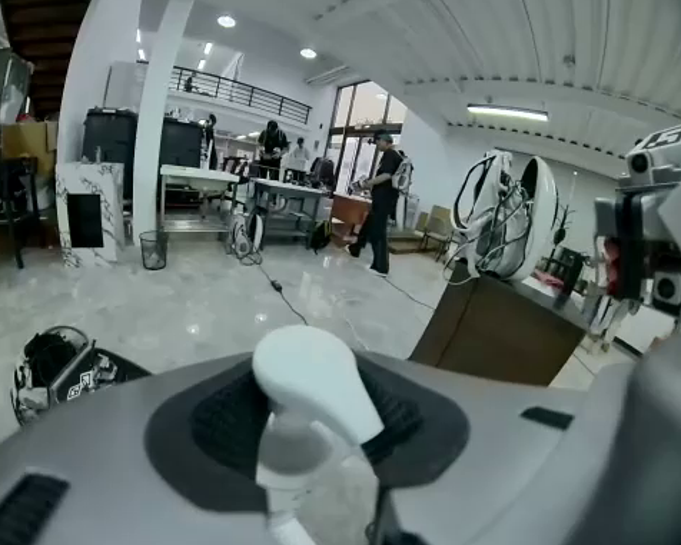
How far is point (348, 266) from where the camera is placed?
2.62 meters

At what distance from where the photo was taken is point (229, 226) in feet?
6.38

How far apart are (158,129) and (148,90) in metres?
0.37

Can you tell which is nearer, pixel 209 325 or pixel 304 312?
pixel 209 325

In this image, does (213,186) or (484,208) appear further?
(213,186)

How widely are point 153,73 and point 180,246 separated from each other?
5.665 feet

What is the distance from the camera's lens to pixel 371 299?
6.574 ft

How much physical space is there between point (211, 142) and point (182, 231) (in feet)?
3.43

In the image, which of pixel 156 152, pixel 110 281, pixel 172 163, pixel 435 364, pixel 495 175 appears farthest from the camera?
pixel 172 163

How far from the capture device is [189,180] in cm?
153.8

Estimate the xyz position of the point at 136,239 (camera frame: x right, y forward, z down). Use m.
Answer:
(-1.972, 1.527, -0.278)

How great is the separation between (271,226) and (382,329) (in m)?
1.77

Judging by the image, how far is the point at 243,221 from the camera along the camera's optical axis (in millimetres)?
2002

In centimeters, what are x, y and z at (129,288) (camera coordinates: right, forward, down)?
(-144.6, 108.1, 15.4)

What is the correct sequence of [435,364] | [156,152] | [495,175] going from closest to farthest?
[495,175], [435,364], [156,152]

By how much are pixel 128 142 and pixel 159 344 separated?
2051mm

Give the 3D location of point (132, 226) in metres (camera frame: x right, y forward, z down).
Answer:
(-1.986, 1.466, -0.400)

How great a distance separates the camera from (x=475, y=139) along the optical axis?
3.60m

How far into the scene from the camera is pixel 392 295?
220.7 cm

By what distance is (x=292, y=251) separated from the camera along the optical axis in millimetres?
2592

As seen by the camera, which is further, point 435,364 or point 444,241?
point 444,241

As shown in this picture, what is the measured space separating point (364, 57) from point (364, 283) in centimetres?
308.9

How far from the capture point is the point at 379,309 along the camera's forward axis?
1882mm
